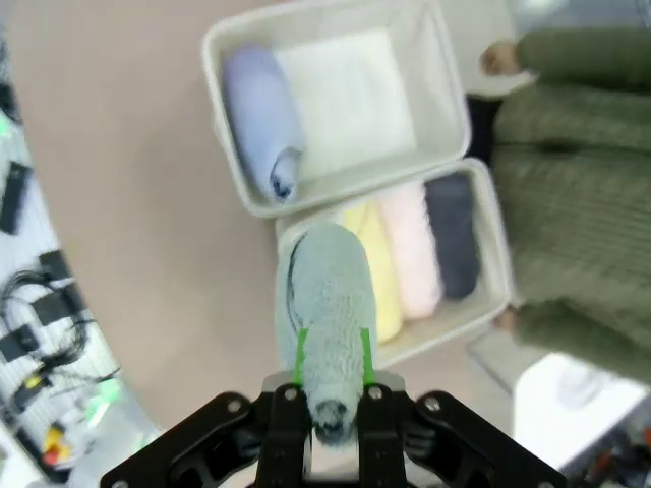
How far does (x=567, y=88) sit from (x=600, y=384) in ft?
2.604

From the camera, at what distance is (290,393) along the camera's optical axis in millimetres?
105

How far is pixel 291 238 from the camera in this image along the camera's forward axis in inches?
16.21

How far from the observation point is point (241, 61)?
0.432 m

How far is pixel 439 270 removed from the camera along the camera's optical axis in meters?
0.527

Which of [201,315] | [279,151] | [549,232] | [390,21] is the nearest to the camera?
[279,151]

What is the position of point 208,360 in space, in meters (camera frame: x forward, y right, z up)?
(0.573, -0.195, -0.178)

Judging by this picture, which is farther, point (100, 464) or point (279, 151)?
point (100, 464)

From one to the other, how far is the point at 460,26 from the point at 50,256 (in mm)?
1690

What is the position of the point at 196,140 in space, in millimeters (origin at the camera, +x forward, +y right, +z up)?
(487, -184, 159)

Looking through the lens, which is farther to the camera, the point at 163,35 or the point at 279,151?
the point at 163,35

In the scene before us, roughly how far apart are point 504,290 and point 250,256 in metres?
0.373

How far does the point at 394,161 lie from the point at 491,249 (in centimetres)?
18.8

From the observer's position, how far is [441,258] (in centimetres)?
51.9

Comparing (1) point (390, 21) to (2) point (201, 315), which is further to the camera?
(2) point (201, 315)

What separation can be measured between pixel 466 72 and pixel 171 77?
136.7 centimetres

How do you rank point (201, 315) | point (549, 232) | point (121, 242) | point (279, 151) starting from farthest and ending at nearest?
point (201, 315), point (121, 242), point (549, 232), point (279, 151)

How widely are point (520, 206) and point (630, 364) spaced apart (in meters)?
0.266

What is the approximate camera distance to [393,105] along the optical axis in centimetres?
51.8

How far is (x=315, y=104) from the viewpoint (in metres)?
0.499

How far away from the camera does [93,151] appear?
0.459 meters

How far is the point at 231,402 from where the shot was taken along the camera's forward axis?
101mm

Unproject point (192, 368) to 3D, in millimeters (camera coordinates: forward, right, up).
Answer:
(572, -224, -194)
